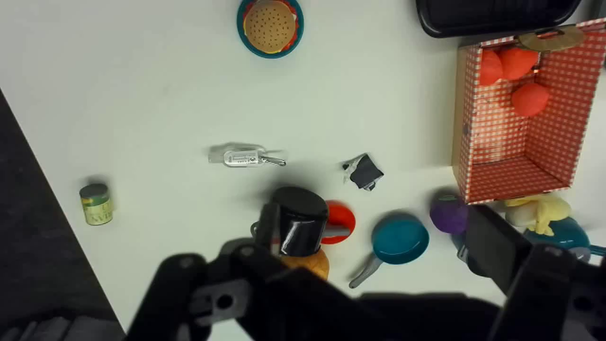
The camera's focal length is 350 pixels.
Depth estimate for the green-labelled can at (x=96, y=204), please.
approximately 59.3 centimeters
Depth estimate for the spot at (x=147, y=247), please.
approximately 71.1 centimeters
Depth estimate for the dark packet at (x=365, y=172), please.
approximately 65.1 centimeters
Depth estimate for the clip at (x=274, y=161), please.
approximately 63.0 centimeters
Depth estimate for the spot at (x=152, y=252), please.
approximately 71.7 centimeters
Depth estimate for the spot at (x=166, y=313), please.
approximately 8.7 centimeters
